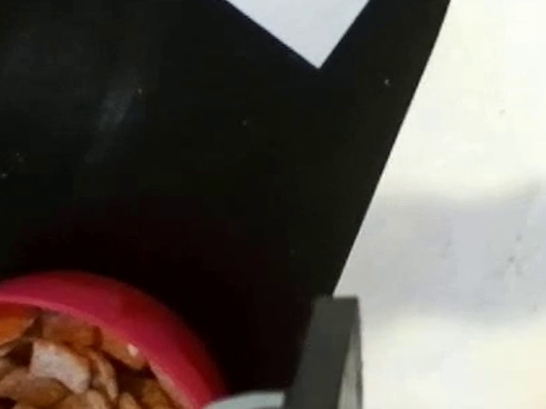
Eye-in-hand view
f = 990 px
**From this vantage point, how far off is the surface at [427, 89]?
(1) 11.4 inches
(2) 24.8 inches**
1

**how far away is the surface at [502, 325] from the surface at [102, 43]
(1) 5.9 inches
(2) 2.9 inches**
1

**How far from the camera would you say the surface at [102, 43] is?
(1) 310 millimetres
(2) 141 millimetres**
1

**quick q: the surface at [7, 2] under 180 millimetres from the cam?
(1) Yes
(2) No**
2

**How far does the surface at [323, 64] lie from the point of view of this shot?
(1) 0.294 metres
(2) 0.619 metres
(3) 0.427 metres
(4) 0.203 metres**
1

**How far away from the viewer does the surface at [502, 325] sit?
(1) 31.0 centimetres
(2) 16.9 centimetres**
1

